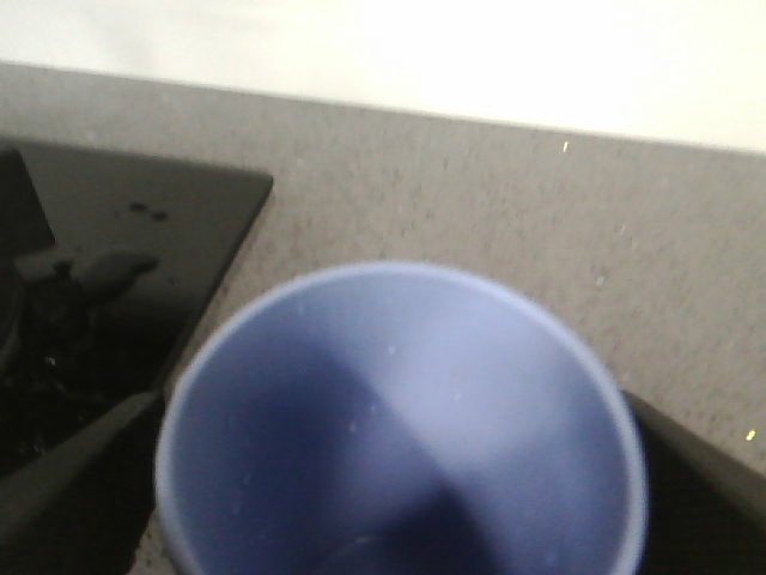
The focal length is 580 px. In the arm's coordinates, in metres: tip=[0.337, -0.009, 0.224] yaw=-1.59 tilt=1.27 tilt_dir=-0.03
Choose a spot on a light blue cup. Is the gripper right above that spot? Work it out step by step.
Light blue cup: at (402, 419)
Spot straight below the gripper: (391, 444)
Error right in the picture ~ 0.002 m
Error up in the picture ~ 0.003 m
Picture right, in the arm's axes = (cos(yaw), sin(yaw)) = (cos(-1.59), sin(-1.59)) = (-0.019, -1.000)
Picture up, in the arm's axes = (-sin(yaw), cos(yaw)) = (1.000, -0.019)
Move = error right * picture right + error up * picture up = 0.002 * (-0.019, -1.000) + 0.003 * (1.000, -0.019) = (0.003, -0.002) m
New position = tip + move = (0.337, -0.009) + (0.003, -0.002) = (0.340, -0.011) m
Length of the move = sqrt(0.003**2 + (-0.002)**2) = 0.004 m
Lined up (within 0.02 m)? 0.004 < 0.02, so yes
